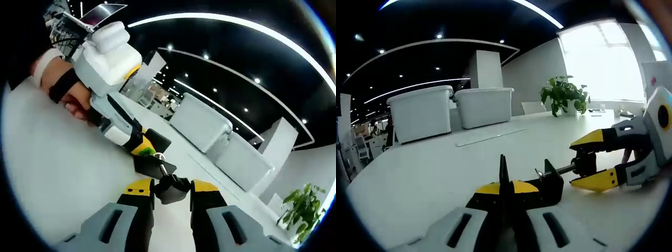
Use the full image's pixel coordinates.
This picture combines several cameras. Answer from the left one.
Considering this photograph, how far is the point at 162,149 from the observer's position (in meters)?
0.185

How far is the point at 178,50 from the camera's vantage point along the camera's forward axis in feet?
10.515

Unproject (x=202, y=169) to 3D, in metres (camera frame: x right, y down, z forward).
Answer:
(0.110, 0.160, 0.380)

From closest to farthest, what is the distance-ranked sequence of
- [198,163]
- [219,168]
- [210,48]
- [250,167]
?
[198,163] < [250,167] < [219,168] < [210,48]

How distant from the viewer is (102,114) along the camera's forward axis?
0.327ft

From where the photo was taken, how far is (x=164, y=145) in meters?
0.183

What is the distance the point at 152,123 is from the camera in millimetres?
472

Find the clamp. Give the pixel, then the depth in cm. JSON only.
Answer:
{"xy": [173, 192], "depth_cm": 8.9}

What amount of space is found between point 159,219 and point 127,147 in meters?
0.097

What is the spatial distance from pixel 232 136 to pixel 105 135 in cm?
69.5

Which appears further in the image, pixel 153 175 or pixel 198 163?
pixel 198 163

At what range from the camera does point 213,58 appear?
8.554ft

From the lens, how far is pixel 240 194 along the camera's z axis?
0.386m

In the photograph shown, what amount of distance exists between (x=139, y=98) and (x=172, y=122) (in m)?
2.542

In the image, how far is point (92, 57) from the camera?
6.2 centimetres

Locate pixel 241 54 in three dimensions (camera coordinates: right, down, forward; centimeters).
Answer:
(162.4, -170.8, 184.1)

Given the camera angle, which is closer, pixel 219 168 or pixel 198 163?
pixel 198 163
